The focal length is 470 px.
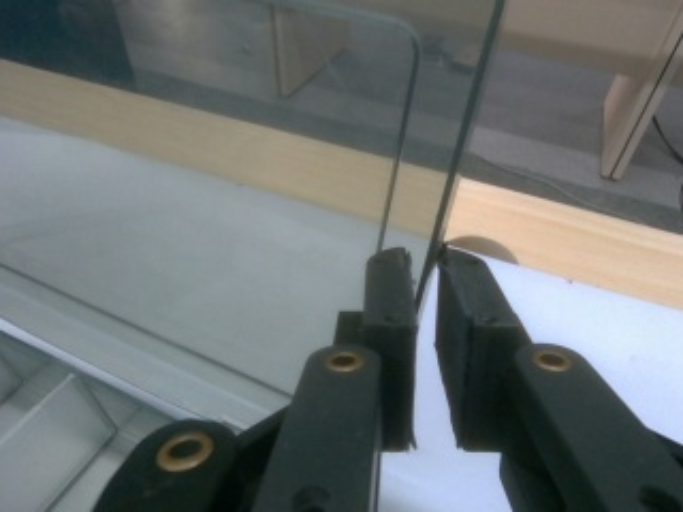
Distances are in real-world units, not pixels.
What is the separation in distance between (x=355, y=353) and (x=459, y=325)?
0.068 ft

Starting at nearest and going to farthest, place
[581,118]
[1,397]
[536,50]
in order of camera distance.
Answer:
1. [1,397]
2. [536,50]
3. [581,118]

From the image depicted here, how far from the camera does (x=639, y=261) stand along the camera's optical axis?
11.06 inches

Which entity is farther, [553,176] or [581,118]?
[581,118]

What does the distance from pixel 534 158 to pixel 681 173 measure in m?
0.510

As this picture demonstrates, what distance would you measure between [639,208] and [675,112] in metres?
0.763

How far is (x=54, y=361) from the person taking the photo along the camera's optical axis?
0.168 meters

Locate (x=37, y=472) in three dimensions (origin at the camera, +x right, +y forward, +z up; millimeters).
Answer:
(-97, 158, -70)

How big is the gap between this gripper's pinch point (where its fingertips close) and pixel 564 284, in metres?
0.163

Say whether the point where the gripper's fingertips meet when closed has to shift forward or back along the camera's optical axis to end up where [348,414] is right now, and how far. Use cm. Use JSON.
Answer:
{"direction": "back", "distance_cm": 5.6}

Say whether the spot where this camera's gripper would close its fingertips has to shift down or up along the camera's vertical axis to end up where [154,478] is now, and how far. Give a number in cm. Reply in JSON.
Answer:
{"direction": "down", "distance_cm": 1.7}

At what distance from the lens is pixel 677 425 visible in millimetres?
183

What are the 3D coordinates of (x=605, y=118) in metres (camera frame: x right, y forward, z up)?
(1.042, 1.742, 0.545)

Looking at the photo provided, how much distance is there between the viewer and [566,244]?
292 mm

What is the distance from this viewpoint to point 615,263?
28.0cm

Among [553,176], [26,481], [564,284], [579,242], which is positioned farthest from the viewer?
[553,176]

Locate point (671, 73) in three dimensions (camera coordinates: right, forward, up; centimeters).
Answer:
(91.8, 120.7, 50.9)

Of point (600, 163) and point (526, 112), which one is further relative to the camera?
point (526, 112)

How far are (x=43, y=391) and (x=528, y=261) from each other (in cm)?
25.6

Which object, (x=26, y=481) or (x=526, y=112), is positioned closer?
(x=26, y=481)

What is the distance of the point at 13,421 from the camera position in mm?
189

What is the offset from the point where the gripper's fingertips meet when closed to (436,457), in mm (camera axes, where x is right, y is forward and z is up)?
(18, 65, -71)

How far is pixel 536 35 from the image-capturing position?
1326 mm

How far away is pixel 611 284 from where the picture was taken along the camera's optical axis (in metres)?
0.268

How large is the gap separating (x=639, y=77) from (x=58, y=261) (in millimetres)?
1553

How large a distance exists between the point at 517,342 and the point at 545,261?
234mm

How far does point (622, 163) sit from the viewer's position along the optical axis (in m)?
1.441
